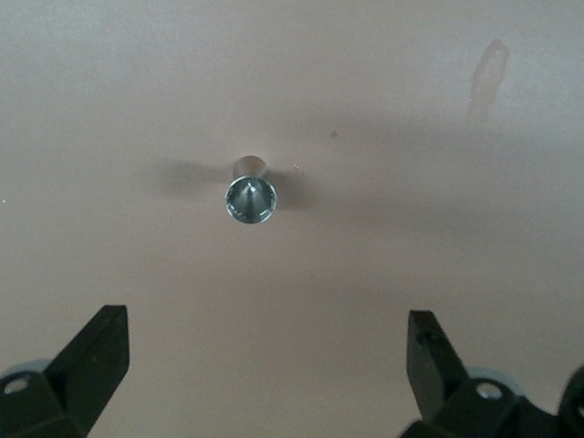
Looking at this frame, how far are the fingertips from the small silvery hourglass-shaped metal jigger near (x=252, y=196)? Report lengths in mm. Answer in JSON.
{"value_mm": 302}
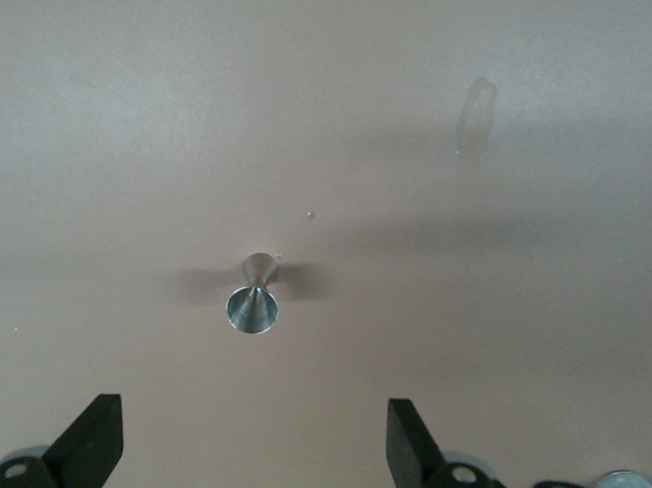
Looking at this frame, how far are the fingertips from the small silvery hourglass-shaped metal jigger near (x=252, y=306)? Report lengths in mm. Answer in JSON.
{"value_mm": 271}
